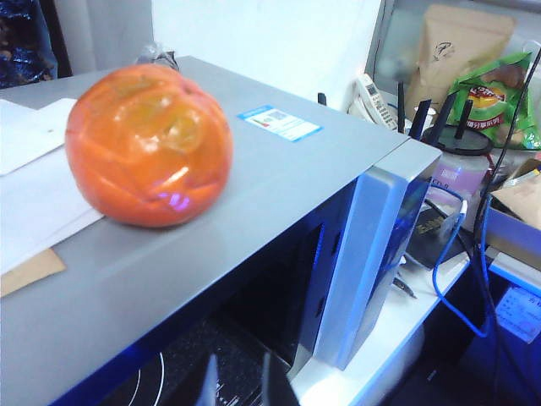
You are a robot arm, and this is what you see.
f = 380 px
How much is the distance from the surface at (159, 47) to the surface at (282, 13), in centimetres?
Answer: 35.3 centimetres
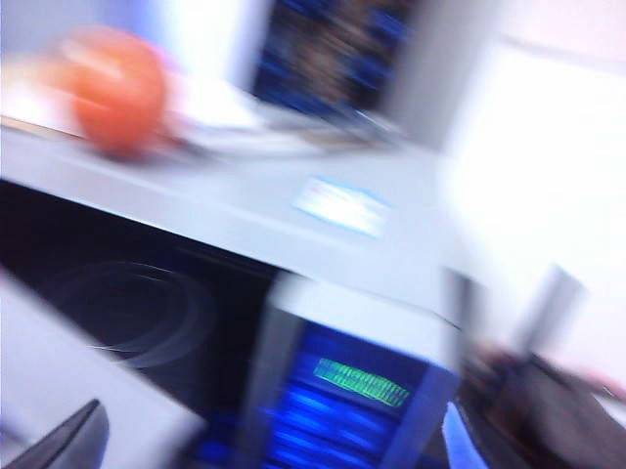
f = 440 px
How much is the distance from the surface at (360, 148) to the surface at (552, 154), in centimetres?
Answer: 24.3 centimetres
